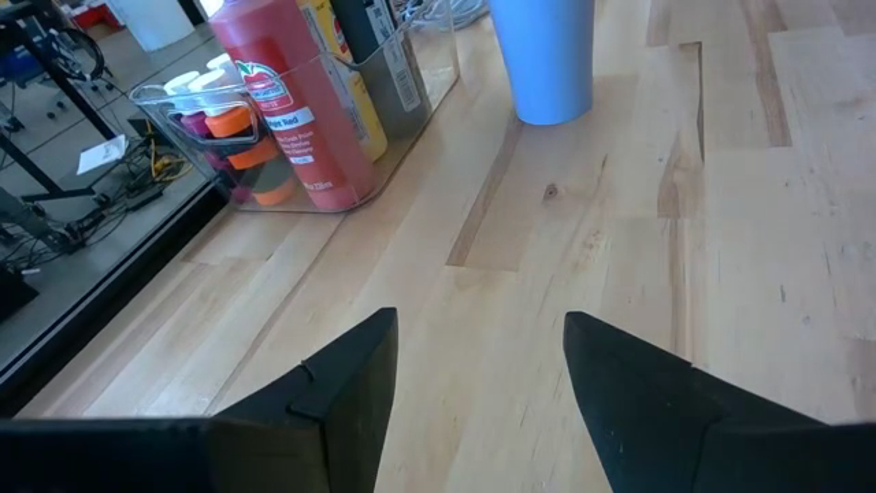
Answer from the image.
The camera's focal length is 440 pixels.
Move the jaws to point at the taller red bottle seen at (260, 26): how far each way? 10.6 cm left, then 8.7 cm up
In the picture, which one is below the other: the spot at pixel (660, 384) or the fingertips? the spot at pixel (660, 384)
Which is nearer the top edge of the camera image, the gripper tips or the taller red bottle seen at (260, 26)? the taller red bottle seen at (260, 26)
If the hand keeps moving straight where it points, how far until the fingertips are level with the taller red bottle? ~16.1 cm
